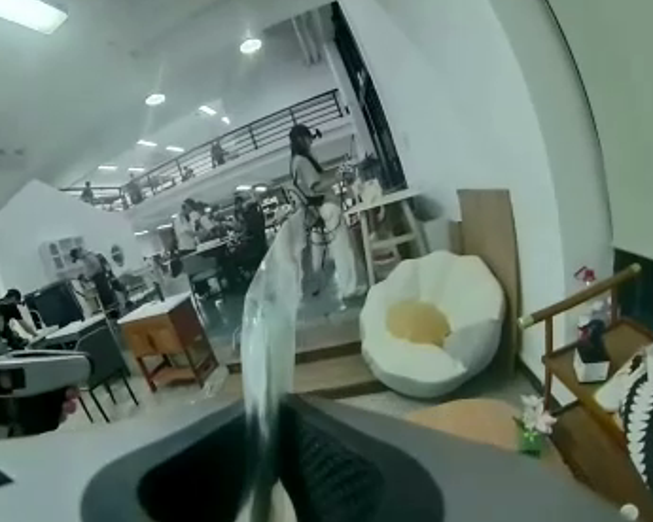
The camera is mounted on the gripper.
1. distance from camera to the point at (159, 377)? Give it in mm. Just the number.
2325
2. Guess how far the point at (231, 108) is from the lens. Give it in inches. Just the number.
180.2
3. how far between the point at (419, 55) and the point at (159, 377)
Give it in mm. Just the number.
3328
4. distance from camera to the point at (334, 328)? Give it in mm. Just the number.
2250
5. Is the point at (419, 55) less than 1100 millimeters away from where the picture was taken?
No
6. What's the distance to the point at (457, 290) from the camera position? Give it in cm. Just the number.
165.1
